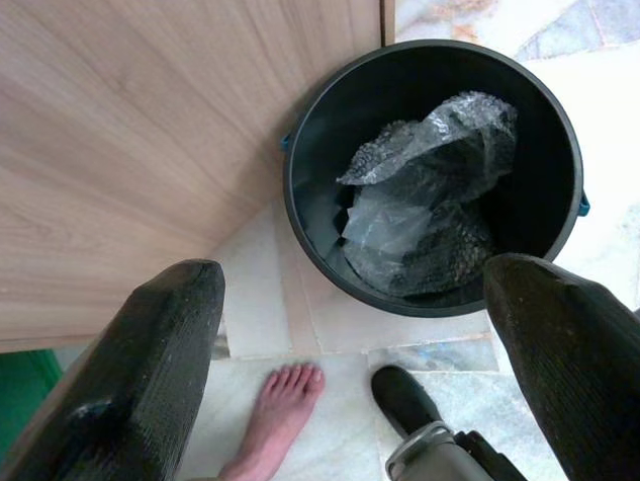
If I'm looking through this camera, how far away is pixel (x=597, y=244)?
60.9cm
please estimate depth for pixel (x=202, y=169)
42.9cm
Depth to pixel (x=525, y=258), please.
9.1cm
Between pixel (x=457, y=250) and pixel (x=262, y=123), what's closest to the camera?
pixel (x=262, y=123)
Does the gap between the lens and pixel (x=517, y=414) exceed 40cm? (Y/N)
Y
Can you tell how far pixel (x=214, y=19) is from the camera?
29.2cm
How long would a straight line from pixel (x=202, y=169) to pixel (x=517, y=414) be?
54.3cm
